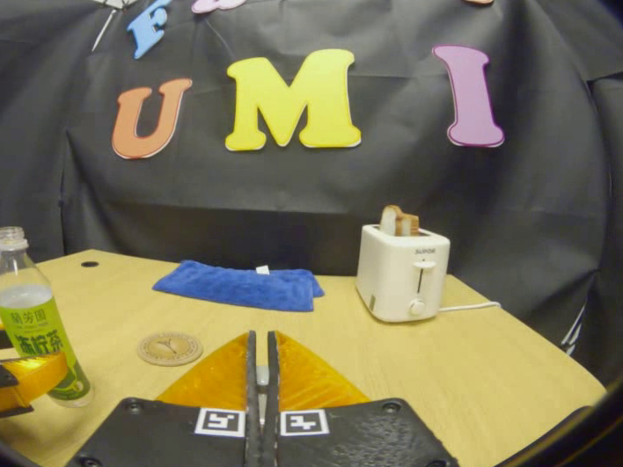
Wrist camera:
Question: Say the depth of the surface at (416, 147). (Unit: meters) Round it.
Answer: 0.59 meters.

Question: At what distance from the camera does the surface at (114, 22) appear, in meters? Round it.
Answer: 0.68 meters.

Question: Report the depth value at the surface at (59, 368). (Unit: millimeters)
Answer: 139 millimeters.

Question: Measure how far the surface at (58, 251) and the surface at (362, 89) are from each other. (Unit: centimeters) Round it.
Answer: 122 centimeters.

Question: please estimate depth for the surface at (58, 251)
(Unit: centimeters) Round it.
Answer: 75 centimeters.

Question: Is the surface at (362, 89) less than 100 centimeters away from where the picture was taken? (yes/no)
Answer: Yes.

